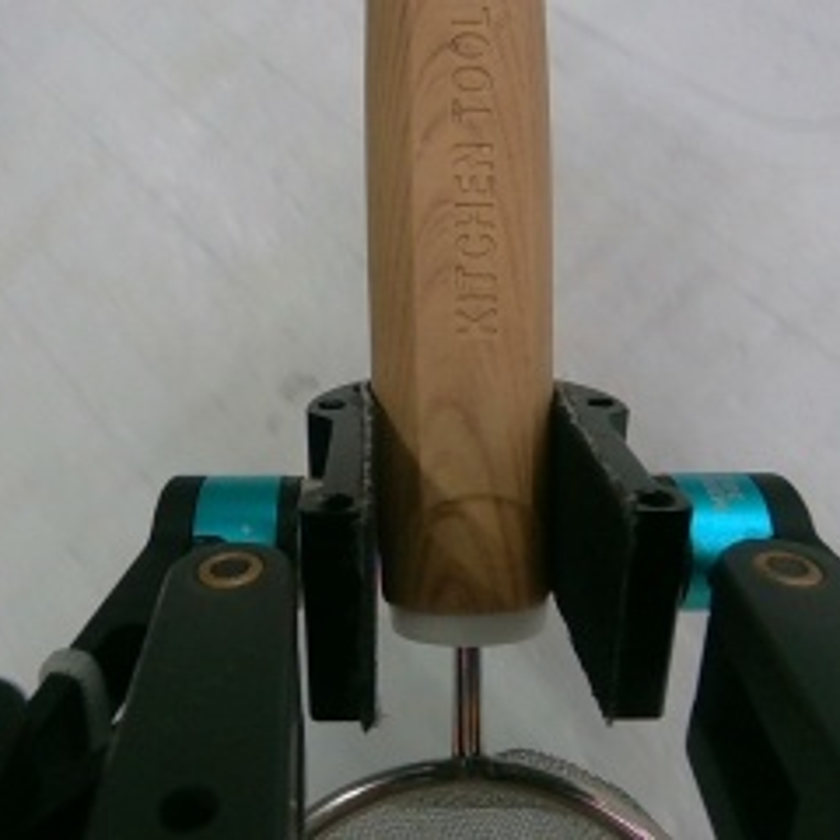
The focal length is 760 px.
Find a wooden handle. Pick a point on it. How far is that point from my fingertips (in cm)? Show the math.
Where the fingertips would meet: pixel (440, 477), depth ≈ 11.2 cm
Wooden handle: pixel (456, 50), depth ≈ 10.0 cm
Forward = object depth - fingertip depth = 10.0 - 11.2 = -1.2 cm
Right of the fingertips ≈ 0.1 cm
Down from the fingertips ≈ -5.7 cm
Total distance = √(forward² + right² + down²) = √((-1.2)² + 0.1² + (-5.7)²) = 5.8 cm
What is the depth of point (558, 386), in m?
0.106
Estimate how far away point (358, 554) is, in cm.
7.6
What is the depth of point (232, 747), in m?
0.051
